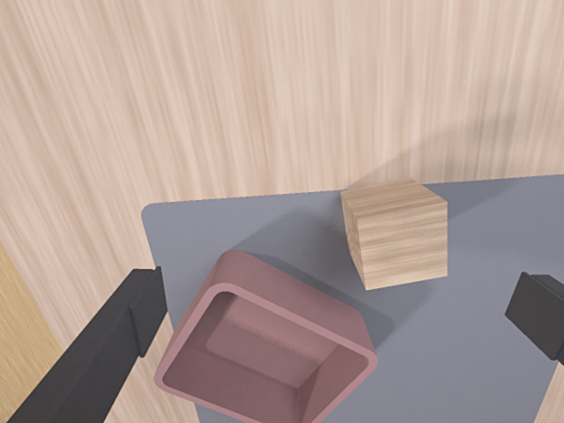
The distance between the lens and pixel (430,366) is 0.275 m.
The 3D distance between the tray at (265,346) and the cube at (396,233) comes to 0.167 m.
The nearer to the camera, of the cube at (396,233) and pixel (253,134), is the cube at (396,233).
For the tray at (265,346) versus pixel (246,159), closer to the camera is pixel (246,159).
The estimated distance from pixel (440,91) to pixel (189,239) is 0.202 m.
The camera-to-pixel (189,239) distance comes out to 0.222 m.
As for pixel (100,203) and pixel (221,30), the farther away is pixel (100,203).
